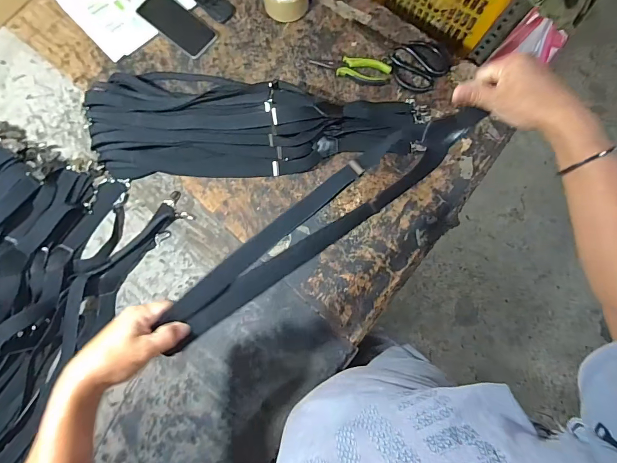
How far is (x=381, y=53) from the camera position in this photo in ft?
2.41

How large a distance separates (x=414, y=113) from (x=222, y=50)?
41.3 cm

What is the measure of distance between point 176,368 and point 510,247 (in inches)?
52.03

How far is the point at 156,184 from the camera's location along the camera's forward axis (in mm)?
686

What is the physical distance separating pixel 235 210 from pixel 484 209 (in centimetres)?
113.4

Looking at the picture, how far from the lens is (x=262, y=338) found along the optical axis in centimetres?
63.5

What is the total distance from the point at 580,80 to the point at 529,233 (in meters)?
0.71

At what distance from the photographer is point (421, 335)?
1372mm

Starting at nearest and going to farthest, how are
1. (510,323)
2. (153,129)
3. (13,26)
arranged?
(153,129)
(13,26)
(510,323)

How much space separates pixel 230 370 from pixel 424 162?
46.7 centimetres

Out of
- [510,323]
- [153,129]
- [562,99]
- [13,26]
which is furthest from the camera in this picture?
[510,323]

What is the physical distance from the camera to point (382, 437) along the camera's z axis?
0.923ft

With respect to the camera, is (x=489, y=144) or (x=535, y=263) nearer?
(x=489, y=144)

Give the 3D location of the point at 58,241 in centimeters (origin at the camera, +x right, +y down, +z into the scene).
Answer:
(-44.2, 1.7, 63.6)

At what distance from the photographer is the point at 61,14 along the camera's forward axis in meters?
0.75

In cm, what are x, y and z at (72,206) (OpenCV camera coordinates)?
(-42.8, -4.5, 65.2)

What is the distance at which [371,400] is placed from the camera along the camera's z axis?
342 mm

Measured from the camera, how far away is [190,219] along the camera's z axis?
674 mm

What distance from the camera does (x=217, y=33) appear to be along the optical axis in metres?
0.75

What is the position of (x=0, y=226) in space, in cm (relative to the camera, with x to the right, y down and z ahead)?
(-49.2, -0.8, 57.4)

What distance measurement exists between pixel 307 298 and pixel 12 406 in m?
0.52

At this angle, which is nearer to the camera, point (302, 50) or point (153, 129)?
point (153, 129)

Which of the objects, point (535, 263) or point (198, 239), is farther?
point (535, 263)
